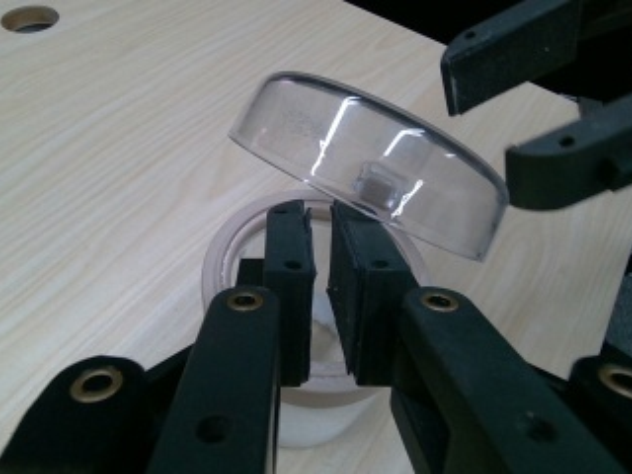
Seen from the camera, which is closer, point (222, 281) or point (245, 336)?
point (245, 336)

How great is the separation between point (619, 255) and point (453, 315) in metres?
0.289

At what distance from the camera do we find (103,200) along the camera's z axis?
26.7cm

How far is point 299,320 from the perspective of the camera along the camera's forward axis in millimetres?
85

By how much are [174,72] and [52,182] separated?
0.145 metres

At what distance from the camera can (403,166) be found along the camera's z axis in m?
0.095

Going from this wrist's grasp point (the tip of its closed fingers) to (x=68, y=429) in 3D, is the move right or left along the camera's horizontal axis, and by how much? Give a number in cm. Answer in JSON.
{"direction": "left", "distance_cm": 3.3}

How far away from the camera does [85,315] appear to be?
0.222m

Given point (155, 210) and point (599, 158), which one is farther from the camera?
point (155, 210)

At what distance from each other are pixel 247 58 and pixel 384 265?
347 millimetres

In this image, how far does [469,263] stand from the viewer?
278mm

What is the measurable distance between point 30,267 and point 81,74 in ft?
0.615

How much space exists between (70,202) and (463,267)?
0.252 m

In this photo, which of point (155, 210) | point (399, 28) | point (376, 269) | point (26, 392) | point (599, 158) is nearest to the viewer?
point (376, 269)

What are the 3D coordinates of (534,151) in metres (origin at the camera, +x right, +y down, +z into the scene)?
(0.053, -0.021, 0.107)

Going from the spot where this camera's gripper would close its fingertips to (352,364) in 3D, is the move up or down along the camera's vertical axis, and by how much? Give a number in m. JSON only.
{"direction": "down", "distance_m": 0.023}

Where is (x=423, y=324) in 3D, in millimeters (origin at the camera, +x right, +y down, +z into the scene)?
(17, 14, 70)

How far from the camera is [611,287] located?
283 millimetres

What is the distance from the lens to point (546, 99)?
401 mm

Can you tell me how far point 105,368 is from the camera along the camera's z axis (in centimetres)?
6.0

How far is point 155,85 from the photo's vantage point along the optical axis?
0.342 metres

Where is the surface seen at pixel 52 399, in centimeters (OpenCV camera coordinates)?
(-3.5, 2.1, 5.4)

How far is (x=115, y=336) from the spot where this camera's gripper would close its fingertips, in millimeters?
158

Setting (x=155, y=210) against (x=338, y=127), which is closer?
(x=338, y=127)

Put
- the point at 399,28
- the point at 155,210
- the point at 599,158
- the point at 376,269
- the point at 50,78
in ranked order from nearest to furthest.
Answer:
1. the point at 376,269
2. the point at 599,158
3. the point at 155,210
4. the point at 50,78
5. the point at 399,28

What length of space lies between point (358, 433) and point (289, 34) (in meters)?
0.359

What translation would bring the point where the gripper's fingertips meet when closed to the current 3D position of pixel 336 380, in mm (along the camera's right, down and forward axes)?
(3, 36, 3)
